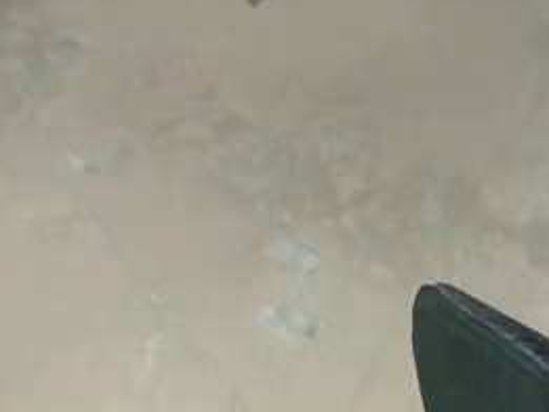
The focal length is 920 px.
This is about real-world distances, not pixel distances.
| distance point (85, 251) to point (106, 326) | 5.0 centimetres |
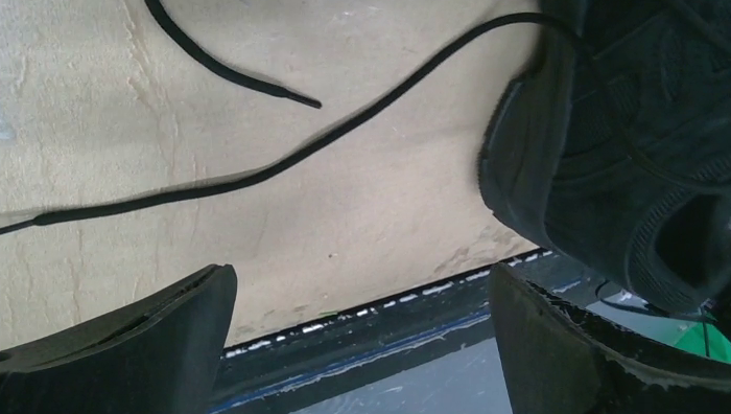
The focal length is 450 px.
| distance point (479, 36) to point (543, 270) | 24.8 centimetres |
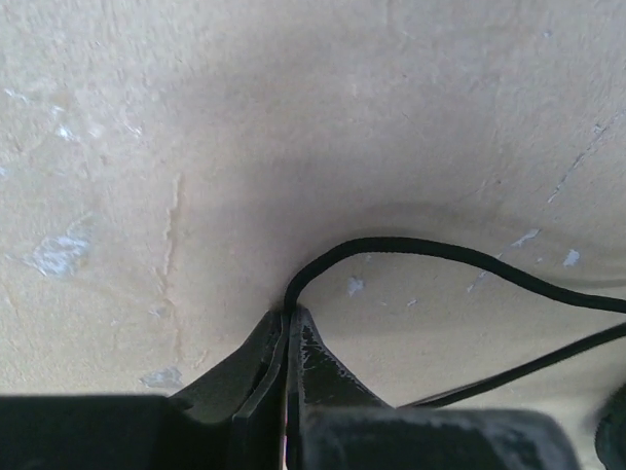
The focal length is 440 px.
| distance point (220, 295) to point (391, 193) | 6.2 centimetres |
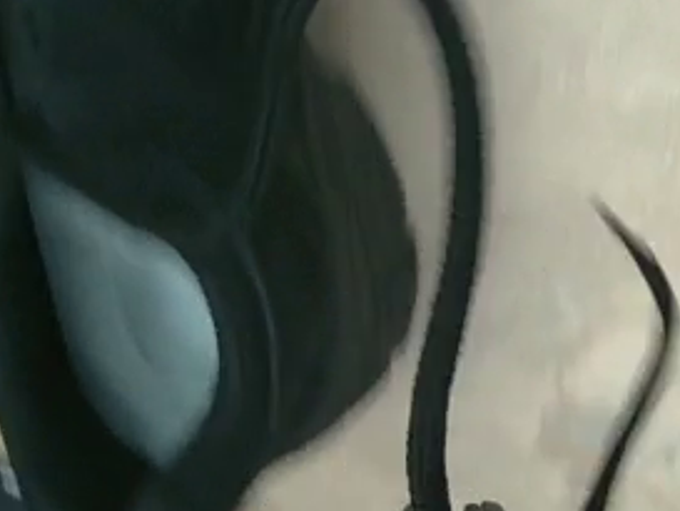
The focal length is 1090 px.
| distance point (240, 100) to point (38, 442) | 8.9 centimetres |
